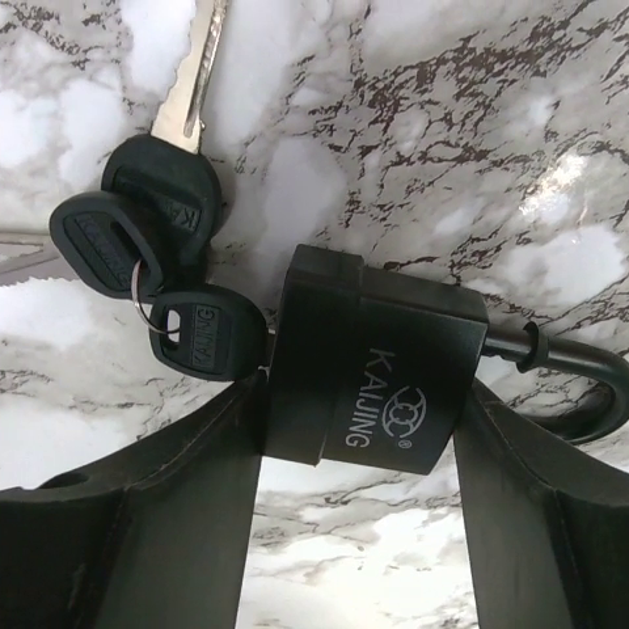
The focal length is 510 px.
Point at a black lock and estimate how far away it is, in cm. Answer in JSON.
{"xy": [376, 347], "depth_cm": 12.2}
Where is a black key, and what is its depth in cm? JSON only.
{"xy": [219, 341], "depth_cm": 13.5}
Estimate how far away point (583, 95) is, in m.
0.108
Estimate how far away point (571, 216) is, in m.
0.123
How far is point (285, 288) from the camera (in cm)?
11.6
